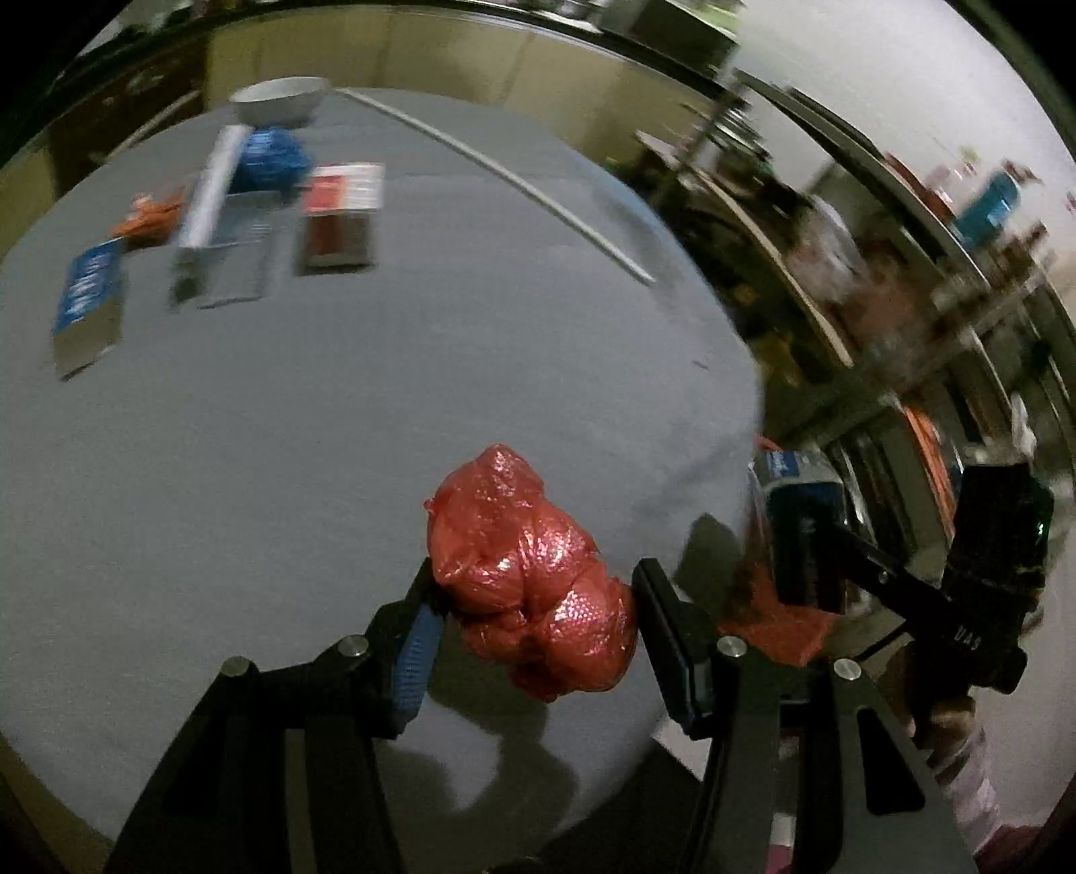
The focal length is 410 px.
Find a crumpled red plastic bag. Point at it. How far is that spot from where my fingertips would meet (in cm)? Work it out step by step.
Where the fingertips would meet: pixel (536, 569), depth ~ 13.1 cm
Crumpled red plastic bag: pixel (532, 572), depth ~ 9.7 cm
Ahead = object depth - fingertip depth = 9.7 - 13.1 = -3.4 cm
Right of the fingertips ~ -0.1 cm
Down from the fingertips ~ -0.8 cm
Distance = sqrt(ahead**2 + right**2 + down**2) = sqrt((-3.4)**2 + (-0.1)**2 + (-0.8)**2) = 3.5 cm
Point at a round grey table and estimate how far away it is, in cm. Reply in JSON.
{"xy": [337, 404], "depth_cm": 20.0}
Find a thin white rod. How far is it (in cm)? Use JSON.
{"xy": [539, 195], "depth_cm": 35.2}
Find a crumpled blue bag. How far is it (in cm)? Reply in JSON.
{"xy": [276, 159], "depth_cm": 20.6}
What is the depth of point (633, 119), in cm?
108.7
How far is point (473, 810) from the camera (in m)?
0.137
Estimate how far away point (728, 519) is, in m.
0.258
